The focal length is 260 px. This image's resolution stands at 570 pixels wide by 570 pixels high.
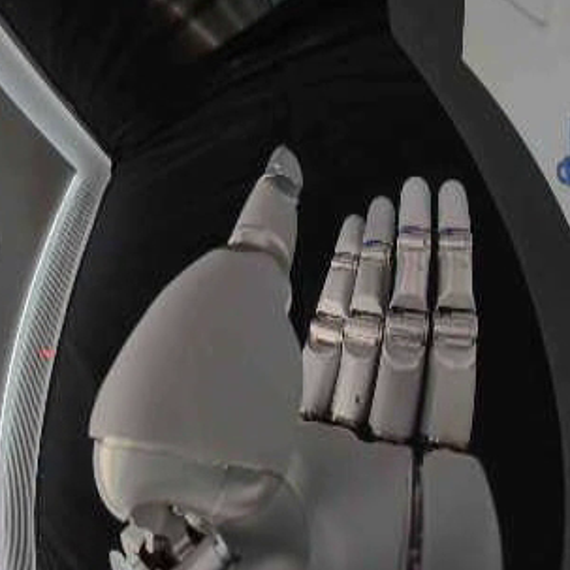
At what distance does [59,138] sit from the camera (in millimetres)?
1139

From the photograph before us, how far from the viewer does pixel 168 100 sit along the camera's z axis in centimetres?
127.7

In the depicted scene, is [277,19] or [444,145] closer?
[444,145]

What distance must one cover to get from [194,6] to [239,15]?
22.6 centimetres

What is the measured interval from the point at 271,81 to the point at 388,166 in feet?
2.31

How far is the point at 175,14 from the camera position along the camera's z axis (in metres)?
0.91

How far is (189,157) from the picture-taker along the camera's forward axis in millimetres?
1136

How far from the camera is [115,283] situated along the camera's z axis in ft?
3.57

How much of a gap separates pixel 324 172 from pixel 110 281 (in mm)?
1096

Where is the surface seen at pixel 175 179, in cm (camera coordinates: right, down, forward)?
(-52.6, -40.6, 112.4)

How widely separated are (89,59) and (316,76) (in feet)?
4.28

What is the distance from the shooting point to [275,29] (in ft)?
3.34

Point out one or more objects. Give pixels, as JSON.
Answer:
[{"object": "palm", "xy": [367, 365]}]

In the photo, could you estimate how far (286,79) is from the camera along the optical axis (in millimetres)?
1037

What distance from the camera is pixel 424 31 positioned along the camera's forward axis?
1.090 ft

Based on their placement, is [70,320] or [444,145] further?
[70,320]

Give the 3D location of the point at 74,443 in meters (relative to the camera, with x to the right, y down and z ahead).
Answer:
(-1.036, 0.644, 0.919)

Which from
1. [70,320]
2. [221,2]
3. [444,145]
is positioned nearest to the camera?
[444,145]
